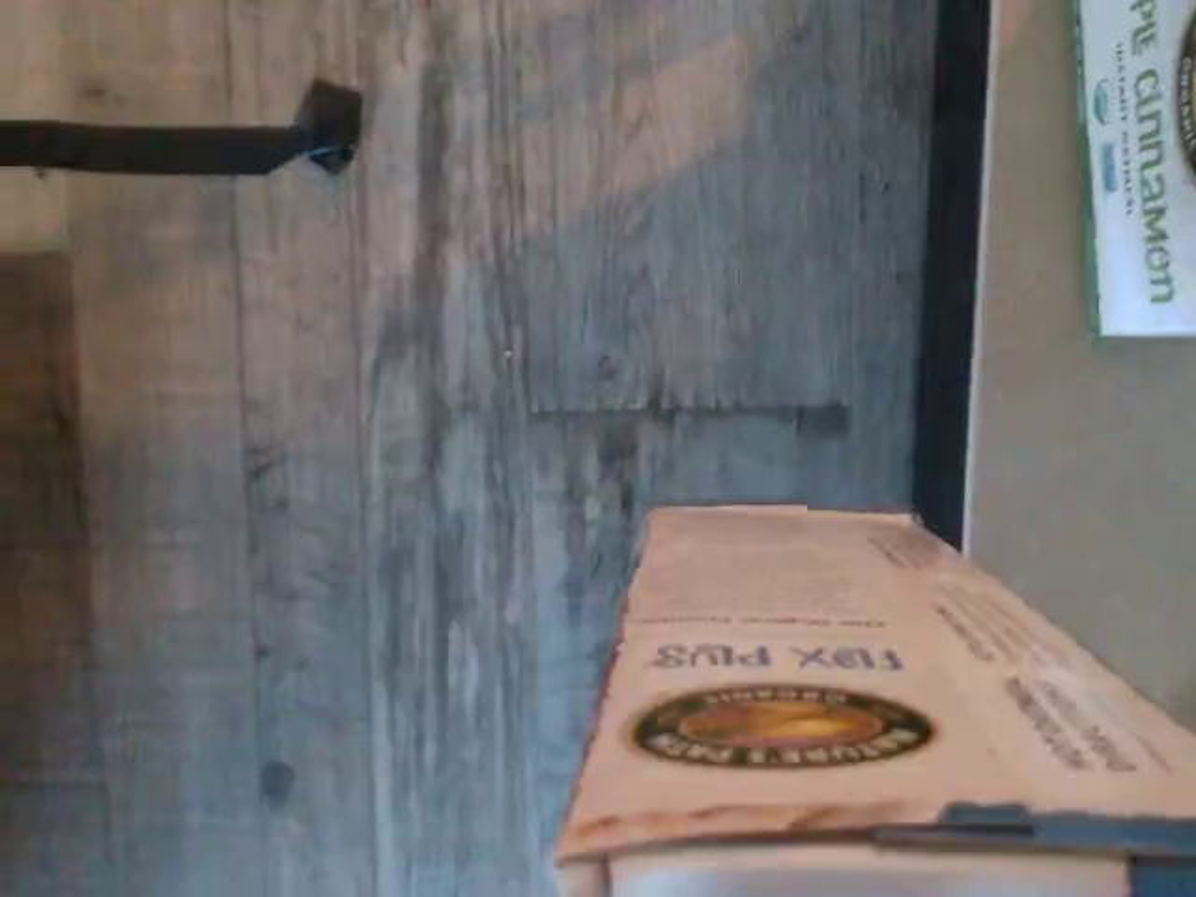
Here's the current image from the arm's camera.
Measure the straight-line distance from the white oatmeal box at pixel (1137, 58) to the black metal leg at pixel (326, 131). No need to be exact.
approximately 12 inches
